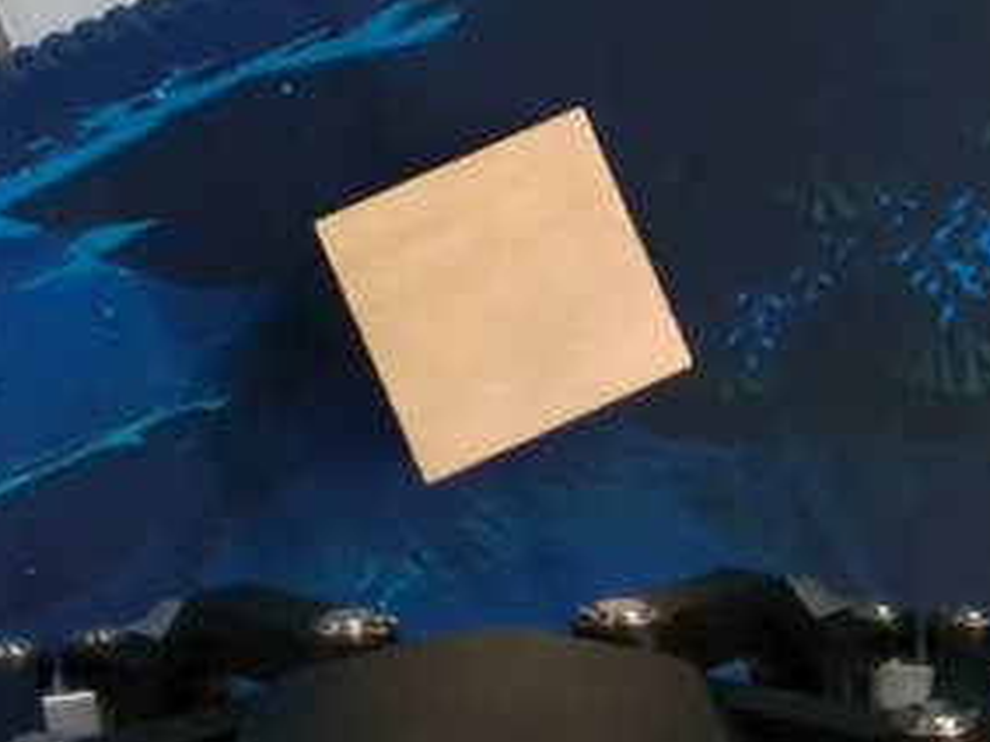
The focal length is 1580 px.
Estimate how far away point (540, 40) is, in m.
0.39
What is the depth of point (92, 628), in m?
0.38
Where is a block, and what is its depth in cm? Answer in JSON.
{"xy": [470, 253], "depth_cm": 31.1}
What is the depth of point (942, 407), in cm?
39.7
